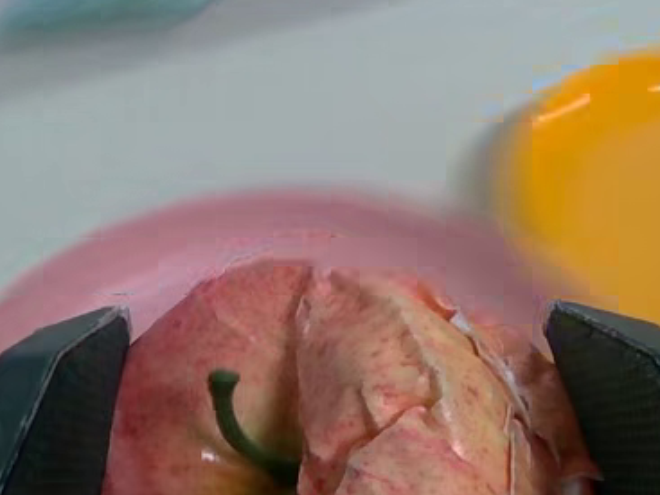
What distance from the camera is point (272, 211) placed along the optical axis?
249 mm

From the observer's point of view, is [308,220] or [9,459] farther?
[308,220]

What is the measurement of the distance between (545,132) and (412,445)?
228mm

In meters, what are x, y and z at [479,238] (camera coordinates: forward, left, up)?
(0.238, -0.049, 0.003)

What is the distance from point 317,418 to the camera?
0.271ft

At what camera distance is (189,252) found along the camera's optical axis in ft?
0.787

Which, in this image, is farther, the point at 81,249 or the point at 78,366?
the point at 81,249

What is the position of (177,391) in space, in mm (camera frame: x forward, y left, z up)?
(92, 20, -19)

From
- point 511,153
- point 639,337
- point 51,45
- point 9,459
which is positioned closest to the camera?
point 9,459

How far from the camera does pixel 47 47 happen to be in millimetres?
362

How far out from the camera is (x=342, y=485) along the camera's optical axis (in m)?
0.073

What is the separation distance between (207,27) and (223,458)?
12.73 inches

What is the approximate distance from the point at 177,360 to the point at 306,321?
19 millimetres

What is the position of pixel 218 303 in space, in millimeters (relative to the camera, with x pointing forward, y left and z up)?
(102, 16, -8)

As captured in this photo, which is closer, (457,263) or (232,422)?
(232,422)

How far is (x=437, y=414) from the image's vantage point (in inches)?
3.09

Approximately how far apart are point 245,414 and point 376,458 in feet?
0.069

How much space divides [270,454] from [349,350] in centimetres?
1.6

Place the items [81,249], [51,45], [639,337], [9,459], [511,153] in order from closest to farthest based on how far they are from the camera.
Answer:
[9,459]
[639,337]
[81,249]
[511,153]
[51,45]

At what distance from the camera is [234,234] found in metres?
0.245

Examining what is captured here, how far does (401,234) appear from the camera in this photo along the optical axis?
241mm

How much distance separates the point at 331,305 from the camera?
97 millimetres
